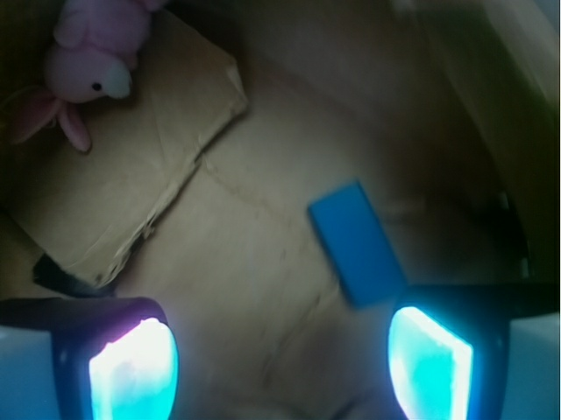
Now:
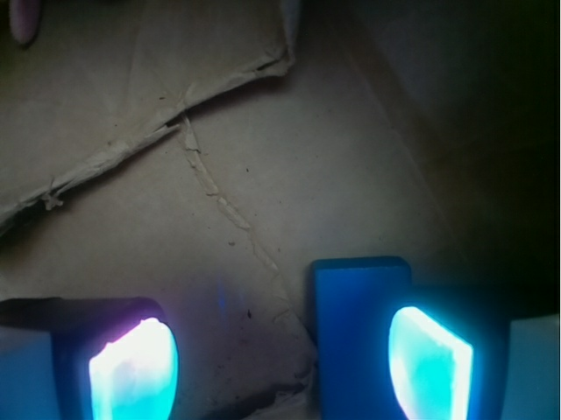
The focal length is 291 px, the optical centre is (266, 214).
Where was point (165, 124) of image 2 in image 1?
[193, 163]
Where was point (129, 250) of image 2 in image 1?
[200, 243]
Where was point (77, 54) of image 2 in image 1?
[125, 145]
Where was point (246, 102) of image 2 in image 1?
[232, 132]
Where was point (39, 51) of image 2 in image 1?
[99, 151]
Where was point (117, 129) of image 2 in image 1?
[167, 177]
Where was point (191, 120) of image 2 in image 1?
[206, 154]
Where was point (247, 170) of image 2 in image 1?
[248, 169]
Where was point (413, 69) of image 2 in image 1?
[315, 73]
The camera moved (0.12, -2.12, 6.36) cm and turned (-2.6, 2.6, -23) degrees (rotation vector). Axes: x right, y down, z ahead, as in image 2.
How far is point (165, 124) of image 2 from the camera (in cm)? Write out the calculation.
Same point in image 1: (193, 163)
Lens distortion: small
With the camera's turn undone = (193, 163) rotated by (2.6, -2.6, 23) degrees = (207, 121)
Parallax in x = 207 − 165 = 42 px
Pixels from centre = 207 − 266 = -59 px
Depth = (focal length × move right − pixels from centre × move ahead) ÷ parallax = (291 × 0.12 − (-59) × 6.36) ÷ 42 = (34.92 − (-375.24)) ÷ 42 = 410.16 ÷ 42 = 9.8 cm
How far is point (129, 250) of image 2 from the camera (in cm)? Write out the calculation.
Same point in image 1: (200, 243)
Lens distortion: small
With the camera's turn undone = (200, 243) rotated by (2.6, -2.6, 23) degrees = (183, 199)
Parallax in x = 183 − 129 = 54 px
Pixels from centre = 183 − 266 = -83 px
Depth = (focal length × move right − pixels from centre × move ahead) ÷ parallax = (291 × 0.12 − (-83) × 6.36) ÷ 54 = (34.92 − (-527.88)) ÷ 54 = 562.8 ÷ 54 = 10.4 cm
